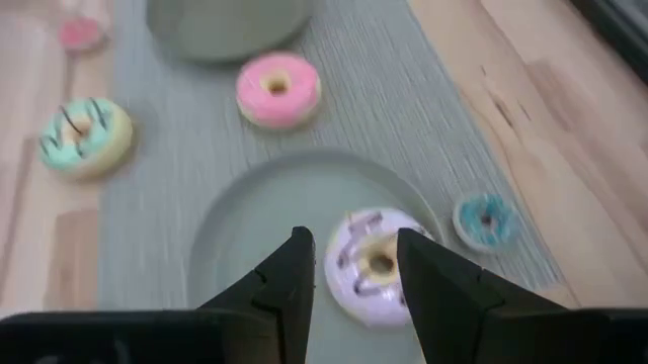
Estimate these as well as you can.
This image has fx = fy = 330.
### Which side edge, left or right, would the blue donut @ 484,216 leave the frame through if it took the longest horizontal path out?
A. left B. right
A. left

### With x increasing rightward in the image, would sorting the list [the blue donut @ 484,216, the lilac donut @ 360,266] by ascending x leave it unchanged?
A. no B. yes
A. no

